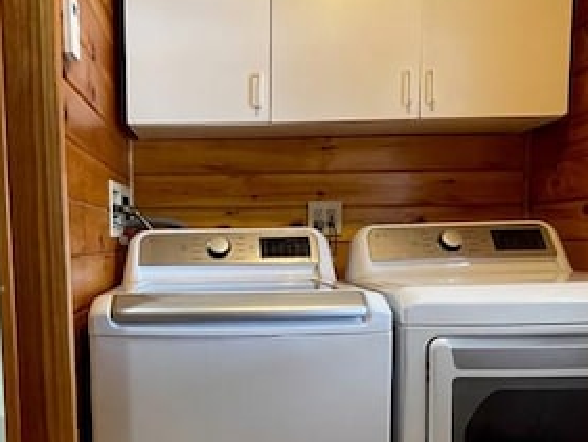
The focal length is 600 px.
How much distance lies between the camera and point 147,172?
2113 millimetres

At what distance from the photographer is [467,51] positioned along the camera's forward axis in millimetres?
1969

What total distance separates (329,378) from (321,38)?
107 cm

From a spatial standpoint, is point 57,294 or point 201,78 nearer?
point 57,294

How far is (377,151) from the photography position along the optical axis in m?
2.21

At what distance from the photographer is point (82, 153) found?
144cm

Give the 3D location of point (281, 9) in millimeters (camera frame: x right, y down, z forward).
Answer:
(-55, -617, 1899)

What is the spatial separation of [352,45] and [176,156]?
0.68 meters

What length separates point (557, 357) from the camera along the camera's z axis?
1340 mm

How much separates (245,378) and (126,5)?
1192 mm

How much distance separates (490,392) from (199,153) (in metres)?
1.25

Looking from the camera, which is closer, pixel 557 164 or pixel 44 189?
pixel 44 189

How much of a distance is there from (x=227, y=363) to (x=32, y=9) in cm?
82

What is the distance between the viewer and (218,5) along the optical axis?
6.15ft

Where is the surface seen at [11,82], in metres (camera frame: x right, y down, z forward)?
(-0.57, -0.28, 1.18)

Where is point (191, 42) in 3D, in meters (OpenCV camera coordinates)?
(-0.32, -0.52, 1.86)

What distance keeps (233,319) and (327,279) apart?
54cm

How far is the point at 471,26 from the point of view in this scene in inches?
77.6

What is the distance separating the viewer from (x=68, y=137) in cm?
129

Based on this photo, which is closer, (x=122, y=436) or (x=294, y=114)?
(x=122, y=436)

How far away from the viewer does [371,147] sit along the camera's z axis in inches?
86.9
